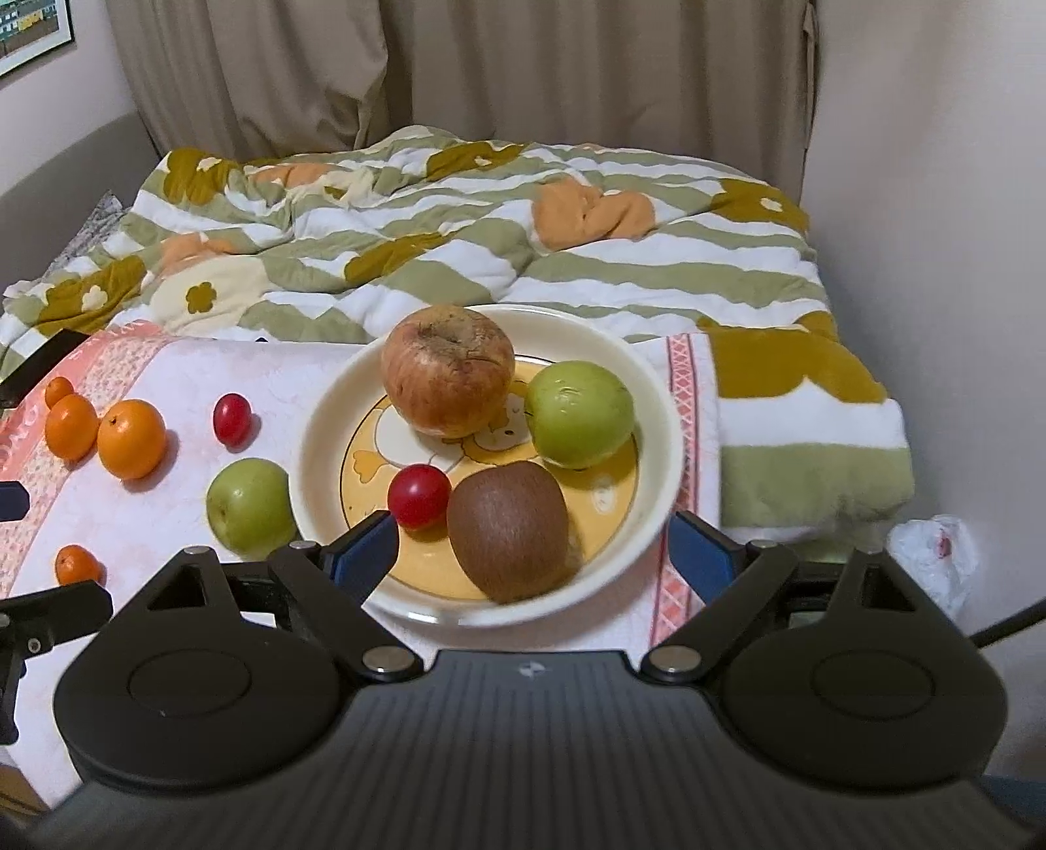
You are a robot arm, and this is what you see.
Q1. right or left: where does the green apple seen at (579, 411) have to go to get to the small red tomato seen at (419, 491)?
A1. left

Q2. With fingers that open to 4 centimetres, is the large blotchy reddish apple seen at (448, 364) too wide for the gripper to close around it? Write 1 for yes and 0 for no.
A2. 1

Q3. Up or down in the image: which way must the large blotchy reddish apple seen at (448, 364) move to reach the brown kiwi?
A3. down

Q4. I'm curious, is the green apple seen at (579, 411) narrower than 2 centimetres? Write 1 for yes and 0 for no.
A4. 0

